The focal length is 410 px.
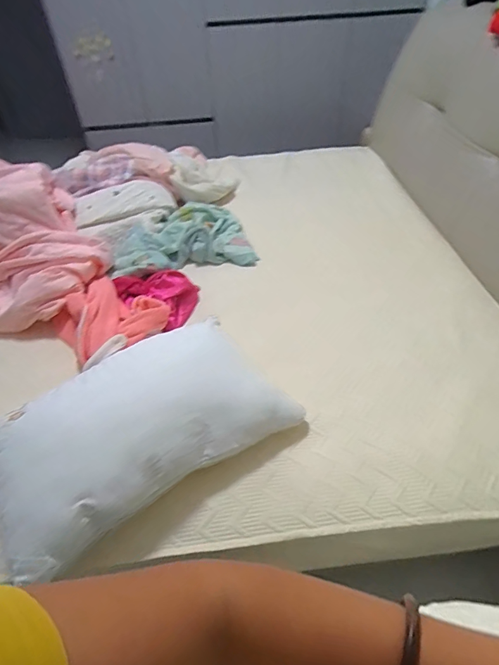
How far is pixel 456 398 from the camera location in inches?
41.71

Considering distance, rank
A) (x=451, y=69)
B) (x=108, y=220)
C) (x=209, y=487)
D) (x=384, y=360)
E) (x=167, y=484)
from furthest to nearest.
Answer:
(x=451, y=69), (x=108, y=220), (x=384, y=360), (x=209, y=487), (x=167, y=484)

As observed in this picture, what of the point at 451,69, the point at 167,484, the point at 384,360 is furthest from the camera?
the point at 451,69

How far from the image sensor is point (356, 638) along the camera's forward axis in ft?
0.827

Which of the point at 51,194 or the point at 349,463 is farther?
the point at 51,194

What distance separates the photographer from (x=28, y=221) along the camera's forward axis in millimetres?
1380

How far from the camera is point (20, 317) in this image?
1278mm

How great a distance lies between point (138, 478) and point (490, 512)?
28.86 inches

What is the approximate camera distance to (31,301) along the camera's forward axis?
123.6 centimetres

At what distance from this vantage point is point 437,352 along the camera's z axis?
1.179 metres

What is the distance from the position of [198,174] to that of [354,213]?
0.734 metres

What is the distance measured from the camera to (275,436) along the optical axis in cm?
95.6

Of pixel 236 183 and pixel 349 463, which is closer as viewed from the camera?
pixel 349 463

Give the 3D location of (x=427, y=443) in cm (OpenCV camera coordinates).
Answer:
(42.2, 26.4, 96.9)

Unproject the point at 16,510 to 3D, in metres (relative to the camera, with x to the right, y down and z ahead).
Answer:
(-0.436, 0.333, 0.761)

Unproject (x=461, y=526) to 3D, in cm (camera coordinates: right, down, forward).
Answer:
(45.1, 41.3, 86.7)

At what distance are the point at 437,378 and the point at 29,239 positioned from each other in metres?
1.355

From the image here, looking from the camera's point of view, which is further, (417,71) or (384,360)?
(417,71)

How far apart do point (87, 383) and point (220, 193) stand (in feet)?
3.892

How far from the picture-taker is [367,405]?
1.038 m

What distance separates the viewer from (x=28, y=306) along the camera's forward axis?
1243 millimetres

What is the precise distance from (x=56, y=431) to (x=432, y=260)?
1350 millimetres

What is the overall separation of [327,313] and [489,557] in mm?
931
